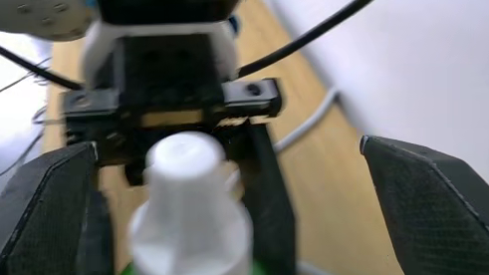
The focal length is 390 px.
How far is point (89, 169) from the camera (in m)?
0.10
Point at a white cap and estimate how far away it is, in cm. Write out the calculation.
Pixel: (191, 231)
Opposite edges: (129, 232), (251, 232)
Apparent size = 251 − 129 = 122 px
Actual size ≈ 2.8 cm
Depth = focal length × actual size / apparent size = 390 × 2.8 / 122 = 9.0 cm
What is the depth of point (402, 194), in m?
0.08
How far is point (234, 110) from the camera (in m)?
0.14
